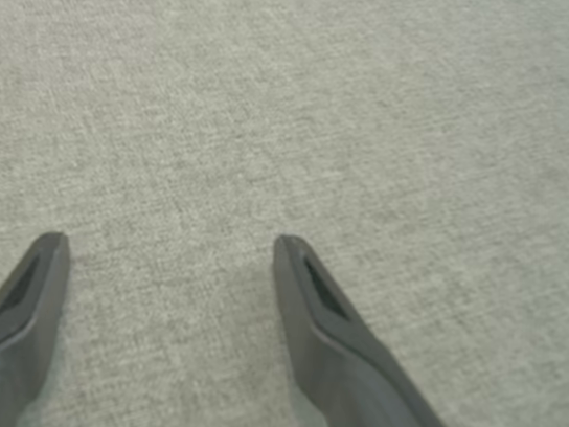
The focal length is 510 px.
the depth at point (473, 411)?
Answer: About 10.2 centimeters.
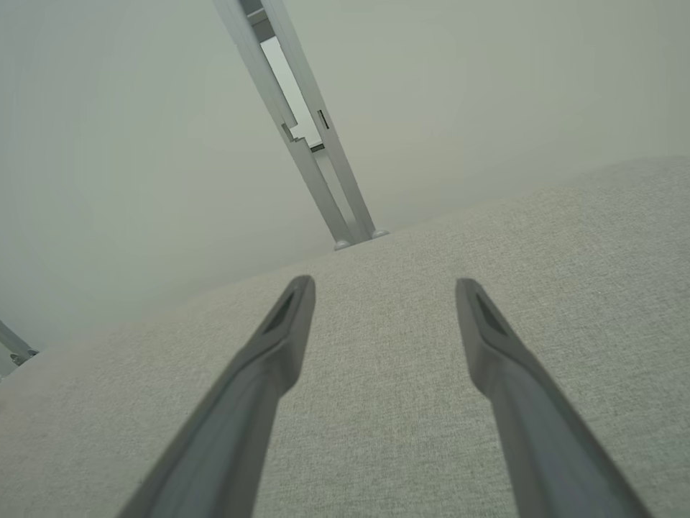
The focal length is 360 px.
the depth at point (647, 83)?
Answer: About 56.0 centimeters.
